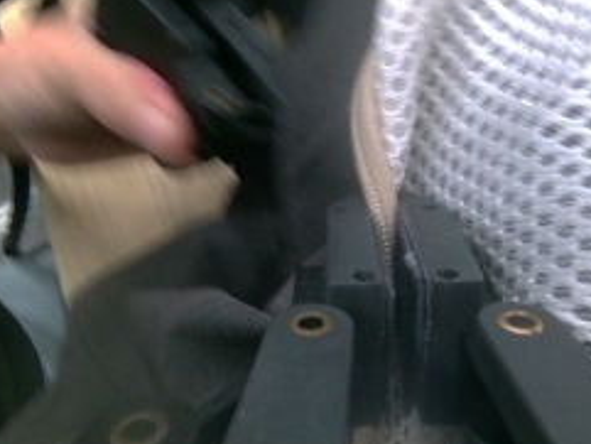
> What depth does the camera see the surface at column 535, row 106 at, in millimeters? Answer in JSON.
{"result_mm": 92}
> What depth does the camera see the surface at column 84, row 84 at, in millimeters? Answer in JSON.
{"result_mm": 167}
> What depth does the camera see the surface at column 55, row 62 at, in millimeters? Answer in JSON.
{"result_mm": 173}
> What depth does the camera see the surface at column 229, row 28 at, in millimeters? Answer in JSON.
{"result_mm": 147}
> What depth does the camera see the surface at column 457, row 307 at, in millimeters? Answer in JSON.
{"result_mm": 74}
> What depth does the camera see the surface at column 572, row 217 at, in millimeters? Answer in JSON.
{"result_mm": 87}
